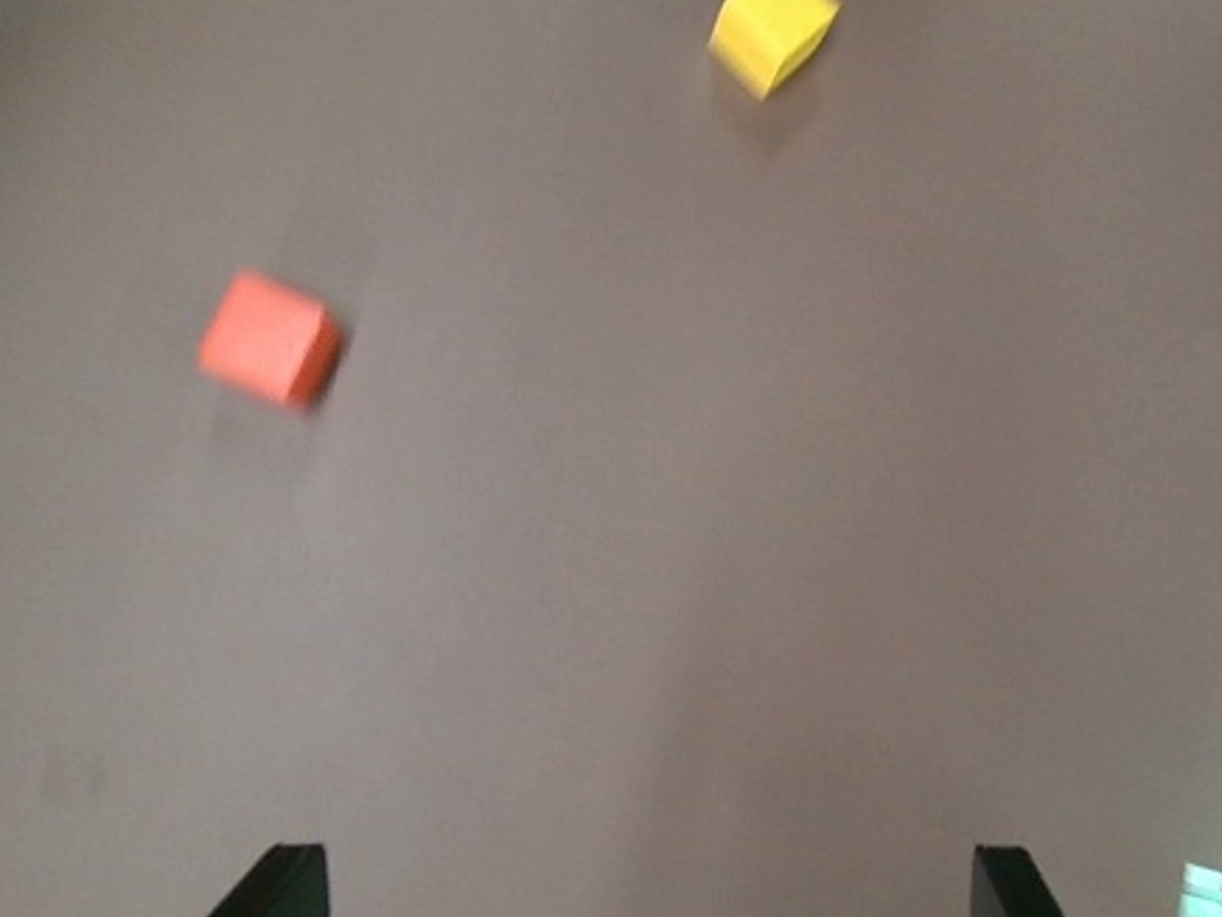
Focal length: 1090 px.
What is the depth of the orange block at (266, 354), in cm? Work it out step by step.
True span ≈ 5.6 cm
Edges: (251, 390), (294, 293)
Apparent span = √((294 - 251)² + (390 - 293)²) = 106 px
Distance from the camera = focal length · true span / apparent span = 1090 · 5.6 / 106 = 57.6 cm
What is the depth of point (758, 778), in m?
0.633
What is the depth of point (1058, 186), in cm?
71.4
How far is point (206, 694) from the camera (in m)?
0.581
